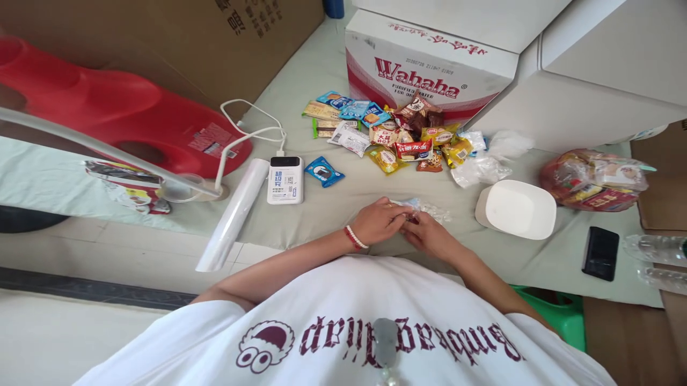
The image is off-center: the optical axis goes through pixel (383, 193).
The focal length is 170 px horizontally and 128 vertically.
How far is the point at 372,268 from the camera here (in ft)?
0.868

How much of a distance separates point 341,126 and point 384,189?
229 millimetres

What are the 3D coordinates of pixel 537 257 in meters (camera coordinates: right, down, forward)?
(0.388, 0.213, 0.427)

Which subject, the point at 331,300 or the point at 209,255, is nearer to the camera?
the point at 331,300

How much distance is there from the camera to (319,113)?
0.440 m

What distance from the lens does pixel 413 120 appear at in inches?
15.97

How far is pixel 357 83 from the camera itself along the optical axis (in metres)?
0.417

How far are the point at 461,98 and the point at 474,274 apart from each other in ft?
1.583

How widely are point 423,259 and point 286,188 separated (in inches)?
15.02

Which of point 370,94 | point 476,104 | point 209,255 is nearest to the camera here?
point 209,255

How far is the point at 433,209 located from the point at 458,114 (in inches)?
12.58

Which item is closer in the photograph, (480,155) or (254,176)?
(254,176)

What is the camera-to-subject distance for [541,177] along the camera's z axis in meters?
0.474

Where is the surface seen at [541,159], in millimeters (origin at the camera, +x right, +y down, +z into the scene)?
(486, -139, 520)

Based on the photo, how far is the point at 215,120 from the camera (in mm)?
309

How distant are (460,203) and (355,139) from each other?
34.2cm

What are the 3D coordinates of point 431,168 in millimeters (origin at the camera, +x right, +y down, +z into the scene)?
(128, -86, 452)

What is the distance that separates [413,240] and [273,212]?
0.319m

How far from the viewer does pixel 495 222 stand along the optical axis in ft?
1.278

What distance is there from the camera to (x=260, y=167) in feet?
1.239

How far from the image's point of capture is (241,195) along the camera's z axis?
14.20 inches

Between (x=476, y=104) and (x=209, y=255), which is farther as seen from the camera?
(x=476, y=104)

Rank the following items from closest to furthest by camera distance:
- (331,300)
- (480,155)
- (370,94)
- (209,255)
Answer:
(331,300)
(209,255)
(370,94)
(480,155)
